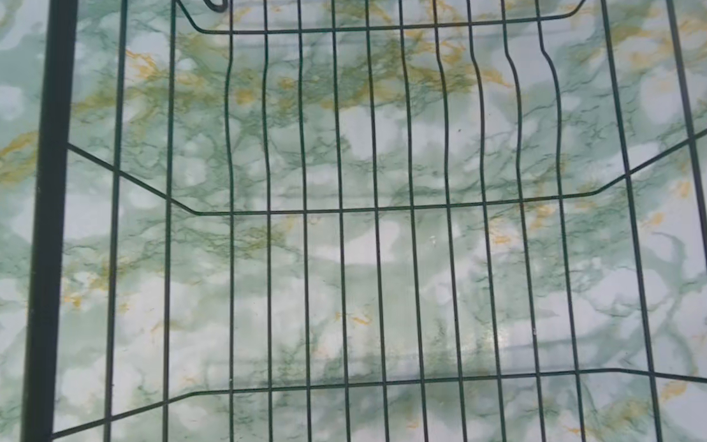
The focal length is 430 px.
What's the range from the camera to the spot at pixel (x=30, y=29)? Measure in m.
The depth is 0.374 m.
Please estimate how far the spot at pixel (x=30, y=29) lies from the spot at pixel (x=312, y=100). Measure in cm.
24.2 cm
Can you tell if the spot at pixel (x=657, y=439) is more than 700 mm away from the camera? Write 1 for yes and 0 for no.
0
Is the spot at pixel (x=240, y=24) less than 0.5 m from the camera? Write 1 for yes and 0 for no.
1
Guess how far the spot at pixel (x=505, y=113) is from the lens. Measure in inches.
The camera is 13.7 in from the spot at pixel (x=505, y=113).
